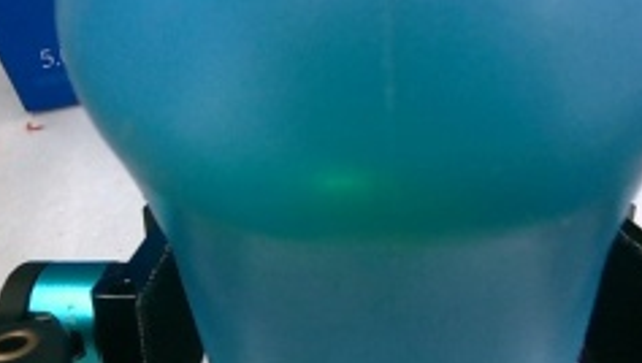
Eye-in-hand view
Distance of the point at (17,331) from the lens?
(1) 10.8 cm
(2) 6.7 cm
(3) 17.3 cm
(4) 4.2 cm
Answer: 2
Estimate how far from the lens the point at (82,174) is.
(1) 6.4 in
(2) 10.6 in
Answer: 2
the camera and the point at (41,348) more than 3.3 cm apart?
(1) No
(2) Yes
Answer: 2
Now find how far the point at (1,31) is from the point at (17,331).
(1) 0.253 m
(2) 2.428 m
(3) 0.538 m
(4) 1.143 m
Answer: 1
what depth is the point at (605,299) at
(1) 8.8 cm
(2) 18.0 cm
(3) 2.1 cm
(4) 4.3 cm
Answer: 1
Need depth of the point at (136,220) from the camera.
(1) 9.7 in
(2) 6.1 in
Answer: 1
